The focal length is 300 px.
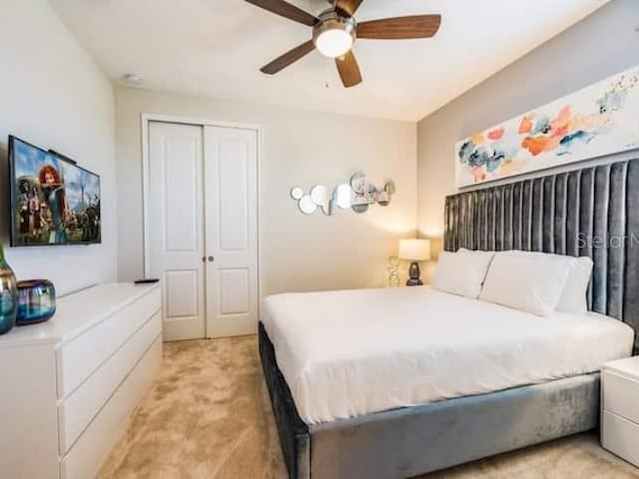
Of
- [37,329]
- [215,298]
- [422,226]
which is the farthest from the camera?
[422,226]

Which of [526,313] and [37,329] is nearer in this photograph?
[37,329]

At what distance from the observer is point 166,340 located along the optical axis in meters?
3.32

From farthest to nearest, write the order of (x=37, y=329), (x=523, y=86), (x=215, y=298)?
(x=215, y=298), (x=523, y=86), (x=37, y=329)

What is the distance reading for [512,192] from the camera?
8.88 feet

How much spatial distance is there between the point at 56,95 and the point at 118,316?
160cm

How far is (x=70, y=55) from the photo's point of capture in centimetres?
222

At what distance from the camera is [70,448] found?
1.29m

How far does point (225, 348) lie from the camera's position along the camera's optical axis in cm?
315

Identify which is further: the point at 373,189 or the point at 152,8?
the point at 373,189

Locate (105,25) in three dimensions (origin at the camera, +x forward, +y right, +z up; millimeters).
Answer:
(2180, -1582, 1578)

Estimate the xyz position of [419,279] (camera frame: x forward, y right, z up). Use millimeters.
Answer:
(3874, 1257, -513)

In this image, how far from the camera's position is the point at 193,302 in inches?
134

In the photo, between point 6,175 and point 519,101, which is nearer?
point 6,175

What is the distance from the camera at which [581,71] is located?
2.26m

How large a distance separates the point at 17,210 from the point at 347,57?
2176mm

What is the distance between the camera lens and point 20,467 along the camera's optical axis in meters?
1.18

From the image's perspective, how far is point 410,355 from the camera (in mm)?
1480

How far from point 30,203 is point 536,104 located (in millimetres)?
3653

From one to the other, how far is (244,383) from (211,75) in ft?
9.28

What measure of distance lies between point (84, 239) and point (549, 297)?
3328 mm

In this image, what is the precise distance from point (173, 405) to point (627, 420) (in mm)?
2664

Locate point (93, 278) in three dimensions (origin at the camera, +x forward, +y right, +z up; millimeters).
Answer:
(2552, -1952, -341)
